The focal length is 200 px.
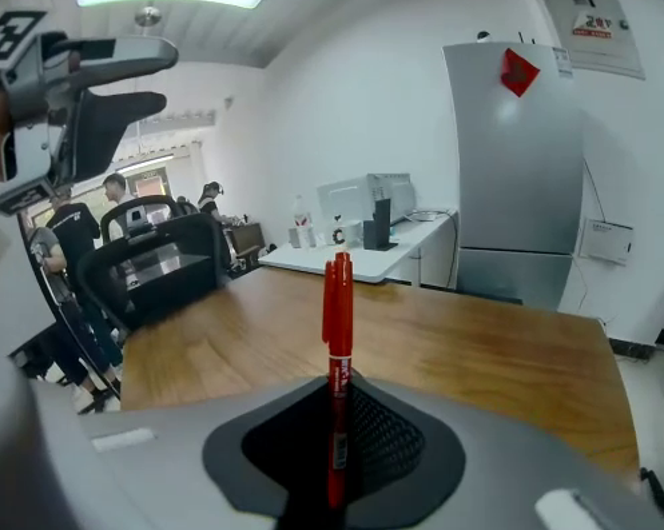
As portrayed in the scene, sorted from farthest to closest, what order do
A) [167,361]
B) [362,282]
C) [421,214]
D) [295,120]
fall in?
[295,120], [421,214], [362,282], [167,361]

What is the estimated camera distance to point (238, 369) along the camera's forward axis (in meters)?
0.267

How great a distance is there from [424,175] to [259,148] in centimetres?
212.0

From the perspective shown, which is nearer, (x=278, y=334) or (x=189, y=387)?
(x=189, y=387)

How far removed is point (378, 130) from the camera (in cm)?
134.1

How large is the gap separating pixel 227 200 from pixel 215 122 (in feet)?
4.853

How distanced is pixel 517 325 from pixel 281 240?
2.757 m

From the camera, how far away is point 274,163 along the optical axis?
7.495 ft

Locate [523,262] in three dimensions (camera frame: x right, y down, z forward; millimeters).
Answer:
(764, -23, 621)

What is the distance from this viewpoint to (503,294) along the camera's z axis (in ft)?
2.299

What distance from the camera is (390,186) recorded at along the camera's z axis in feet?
2.755

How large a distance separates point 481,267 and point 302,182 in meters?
1.884

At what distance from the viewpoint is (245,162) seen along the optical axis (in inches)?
107.22

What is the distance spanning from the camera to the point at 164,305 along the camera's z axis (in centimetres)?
57.4

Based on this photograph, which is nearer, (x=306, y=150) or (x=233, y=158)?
(x=306, y=150)

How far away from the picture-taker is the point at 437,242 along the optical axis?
138.0 cm

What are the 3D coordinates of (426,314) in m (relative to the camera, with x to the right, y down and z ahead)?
(0.170, 0.087, 0.331)

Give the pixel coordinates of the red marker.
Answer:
(337, 315)
